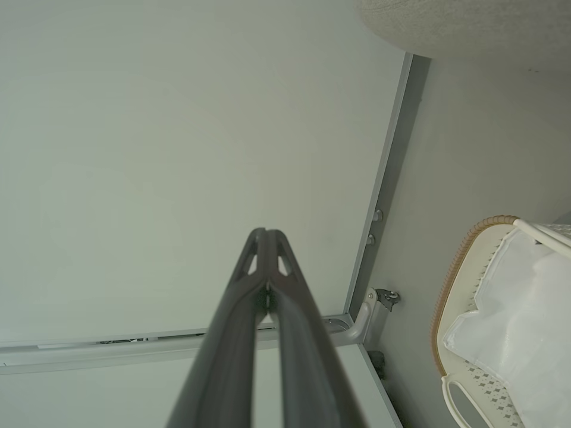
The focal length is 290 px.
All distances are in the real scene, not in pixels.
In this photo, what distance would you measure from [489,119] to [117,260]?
0.91 metres

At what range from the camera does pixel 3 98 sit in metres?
0.52

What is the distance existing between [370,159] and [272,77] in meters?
0.32

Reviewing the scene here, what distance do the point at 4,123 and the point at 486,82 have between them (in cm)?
95.4

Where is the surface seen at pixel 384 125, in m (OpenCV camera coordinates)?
(0.236, -0.213, 0.723)

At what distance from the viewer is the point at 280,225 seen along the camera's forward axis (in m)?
0.81

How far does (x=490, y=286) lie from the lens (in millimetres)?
460

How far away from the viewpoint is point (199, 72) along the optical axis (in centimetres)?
58.8

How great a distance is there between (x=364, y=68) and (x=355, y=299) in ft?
2.41

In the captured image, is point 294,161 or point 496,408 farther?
point 294,161

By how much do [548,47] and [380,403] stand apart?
2.776ft

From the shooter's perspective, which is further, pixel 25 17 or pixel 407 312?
pixel 407 312

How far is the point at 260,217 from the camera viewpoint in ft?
2.59

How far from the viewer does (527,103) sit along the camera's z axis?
482 millimetres

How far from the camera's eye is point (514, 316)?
46.1cm

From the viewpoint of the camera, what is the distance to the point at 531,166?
0.48 metres

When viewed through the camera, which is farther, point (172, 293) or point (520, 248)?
point (172, 293)

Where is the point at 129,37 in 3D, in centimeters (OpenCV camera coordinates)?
(-30.3, -34.5, 53.2)

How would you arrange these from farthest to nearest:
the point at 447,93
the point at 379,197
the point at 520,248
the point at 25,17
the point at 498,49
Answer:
the point at 379,197, the point at 447,93, the point at 25,17, the point at 520,248, the point at 498,49

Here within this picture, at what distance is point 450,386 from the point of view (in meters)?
0.47

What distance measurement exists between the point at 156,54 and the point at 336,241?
657 mm

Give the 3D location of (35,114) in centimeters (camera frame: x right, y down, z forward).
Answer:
(-52.2, -20.9, 54.9)

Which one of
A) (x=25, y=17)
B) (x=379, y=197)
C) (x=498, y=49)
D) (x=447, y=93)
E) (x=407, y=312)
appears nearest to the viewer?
(x=498, y=49)
